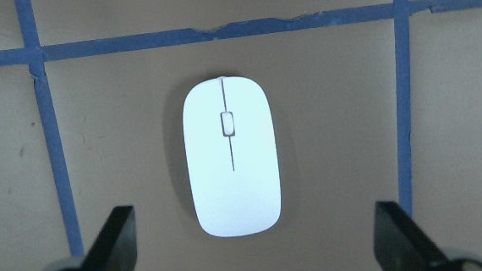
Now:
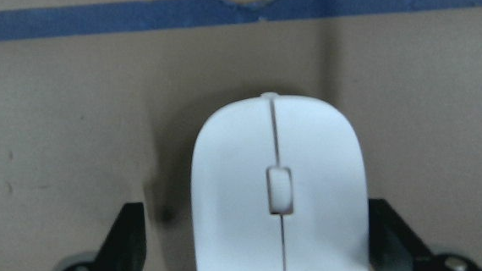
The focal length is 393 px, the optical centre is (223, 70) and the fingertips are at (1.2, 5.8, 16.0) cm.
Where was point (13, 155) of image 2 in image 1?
[85, 120]
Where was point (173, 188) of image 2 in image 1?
[173, 132]
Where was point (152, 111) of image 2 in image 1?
[160, 91]
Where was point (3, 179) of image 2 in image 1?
[80, 133]
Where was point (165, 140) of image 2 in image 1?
[167, 105]
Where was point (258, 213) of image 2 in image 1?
[217, 136]
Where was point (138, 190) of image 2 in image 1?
[153, 135]
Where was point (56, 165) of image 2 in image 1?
[109, 124]
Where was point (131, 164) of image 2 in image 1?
[149, 120]
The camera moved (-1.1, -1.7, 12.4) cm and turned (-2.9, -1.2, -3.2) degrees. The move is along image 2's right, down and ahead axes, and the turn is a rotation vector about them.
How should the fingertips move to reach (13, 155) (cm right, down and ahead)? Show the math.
In image 1: (85, 120)
Lens distortion: small
Corrected for the turn = (85, 120) rotated by (2.9, 1.2, 3.2) degrees = (93, 92)
Parallax in x = 93 − 13 = 80 px
Pixels from centre = 93 − 223 = -130 px
Depth = (focal length × move right − pixels from centre × move ahead) / parallax = (393 × (-1.1) − (-130) × 12.4) / 80 = (-432.3 − (-1612)) / 80 = 1179.7 / 80 = 14.7 cm
Right of the camera = (x − centre x) × depth / focal length = (13 − 223) × 14.7 / 393 = -7.9 cm
Down from the camera = (y − centre y) × depth / focal length = (155 − 70) × 14.7 / 393 = 3.2 cm
From the fingertips = (right, down, depth) − fingertips = (-7.9, 3.2, 14.7) − (1.2, 5.8, 16.0) = (-9.1, -2.6, -1.3) cm
Would the fingertips close on that exact spot? no
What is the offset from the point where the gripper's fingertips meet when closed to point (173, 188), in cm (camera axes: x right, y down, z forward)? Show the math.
In image 1: (173, 132)
Lens distortion: small
Corrected for the turn = (173, 132) rotated by (2.9, 1.2, 3.2) degrees = (179, 109)
Parallax in y = 109 − 188 = -79 px
Pixels from centre = 109 − 70 = 39 px
Depth = (focal length × move down − pixels from centre × move ahead) / parallax = (393 × (-1.7) − 39 × 12.4) / (-79) = (-668.1 − 483.6) / (-79) = -1151.7 / (-79) = 14.6 cm
Right of the camera = (x − centre x) × depth / focal length = (173 − 223) × 14.6 / 393 = -1.9 cm
Down from the camera = (y − centre y) × depth / focal length = (188 − 70) × 14.6 / 393 = 4.4 cm
From the fingertips = (right, down, depth) − fingertips = (-1.9, 4.4, 14.6) − (1.2, 5.8, 16.0) = (-3.1, -1.4, -1.4) cm
Would the fingertips close on that exact spot? maybe
